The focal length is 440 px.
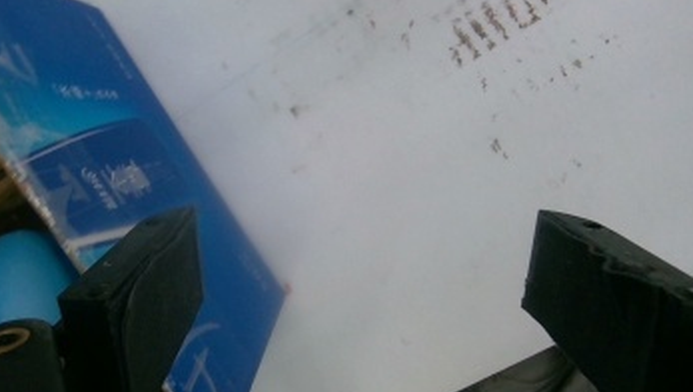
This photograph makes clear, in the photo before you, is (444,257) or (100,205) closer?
(100,205)

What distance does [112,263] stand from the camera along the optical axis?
0.237 feet

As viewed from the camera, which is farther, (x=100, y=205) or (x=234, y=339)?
(x=234, y=339)

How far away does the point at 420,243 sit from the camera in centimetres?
32.8

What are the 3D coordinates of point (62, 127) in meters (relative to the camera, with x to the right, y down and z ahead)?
(-0.125, -0.030, 0.184)

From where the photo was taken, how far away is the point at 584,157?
31.6 centimetres

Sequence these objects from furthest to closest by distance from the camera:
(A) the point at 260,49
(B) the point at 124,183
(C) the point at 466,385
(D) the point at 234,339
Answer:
(C) the point at 466,385 > (A) the point at 260,49 > (D) the point at 234,339 > (B) the point at 124,183

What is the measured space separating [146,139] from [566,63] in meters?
0.278

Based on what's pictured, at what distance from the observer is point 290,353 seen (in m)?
0.345

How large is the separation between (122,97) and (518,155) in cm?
26.5

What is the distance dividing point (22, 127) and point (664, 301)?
200mm

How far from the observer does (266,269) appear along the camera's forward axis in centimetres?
32.4

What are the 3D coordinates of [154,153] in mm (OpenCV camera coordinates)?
(-115, -26, 253)

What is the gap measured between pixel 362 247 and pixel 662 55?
0.240 m

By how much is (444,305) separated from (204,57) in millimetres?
255

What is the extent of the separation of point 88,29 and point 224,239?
0.508 feet

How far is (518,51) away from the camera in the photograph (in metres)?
0.301

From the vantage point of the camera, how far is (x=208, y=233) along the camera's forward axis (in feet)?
0.869

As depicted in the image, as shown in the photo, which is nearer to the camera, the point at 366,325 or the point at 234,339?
the point at 234,339

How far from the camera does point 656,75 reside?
30.5 centimetres

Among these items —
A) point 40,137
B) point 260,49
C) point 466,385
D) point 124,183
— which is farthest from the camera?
point 466,385

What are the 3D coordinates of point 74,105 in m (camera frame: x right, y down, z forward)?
(-0.131, -0.044, 0.201)

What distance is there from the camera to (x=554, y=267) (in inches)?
3.62
